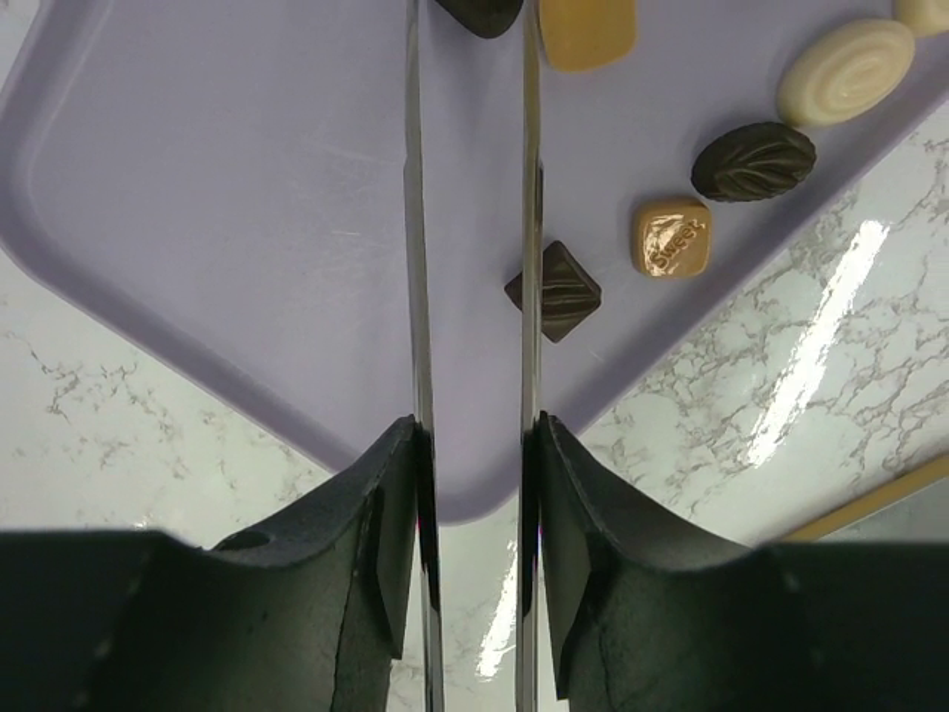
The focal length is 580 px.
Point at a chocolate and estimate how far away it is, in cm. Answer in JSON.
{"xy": [756, 162], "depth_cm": 18.2}
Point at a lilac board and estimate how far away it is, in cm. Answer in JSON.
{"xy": [202, 155], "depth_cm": 19.5}
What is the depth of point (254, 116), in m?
0.190
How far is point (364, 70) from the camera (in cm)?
18.4
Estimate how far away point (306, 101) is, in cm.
18.8
